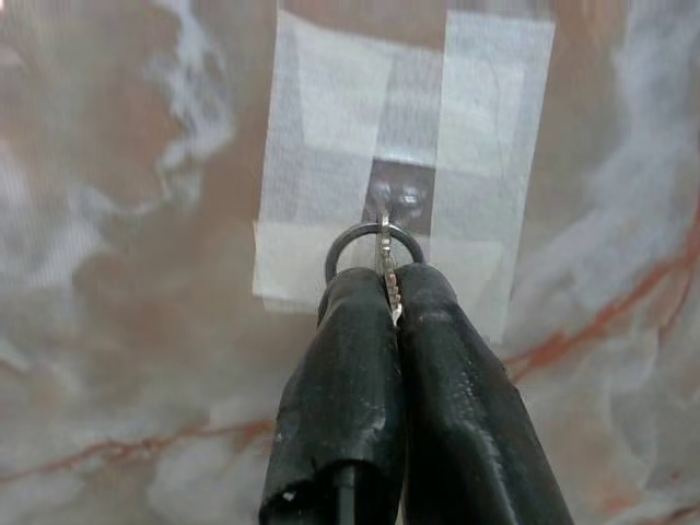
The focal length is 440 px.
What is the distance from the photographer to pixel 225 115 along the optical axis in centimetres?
13.1

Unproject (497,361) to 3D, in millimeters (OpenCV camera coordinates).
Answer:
(23, 16, 68)

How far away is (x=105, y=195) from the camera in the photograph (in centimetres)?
13.9

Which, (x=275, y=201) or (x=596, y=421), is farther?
(x=596, y=421)

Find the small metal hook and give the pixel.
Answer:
[385,243]

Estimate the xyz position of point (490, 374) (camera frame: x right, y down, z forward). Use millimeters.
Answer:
(20, 17, 63)

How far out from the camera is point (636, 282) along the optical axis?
0.568ft

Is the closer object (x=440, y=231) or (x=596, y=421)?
(x=440, y=231)

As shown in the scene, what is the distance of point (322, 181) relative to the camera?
0.469ft

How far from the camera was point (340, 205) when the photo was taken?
14.7cm

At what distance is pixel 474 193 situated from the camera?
14.9 centimetres

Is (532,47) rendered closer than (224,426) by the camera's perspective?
Yes

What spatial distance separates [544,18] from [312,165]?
81 millimetres

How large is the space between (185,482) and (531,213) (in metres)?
0.18

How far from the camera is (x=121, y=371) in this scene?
0.543ft

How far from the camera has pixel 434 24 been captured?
12.6 cm

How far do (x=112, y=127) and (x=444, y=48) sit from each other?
0.329 feet

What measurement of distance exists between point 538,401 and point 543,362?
2.1 centimetres
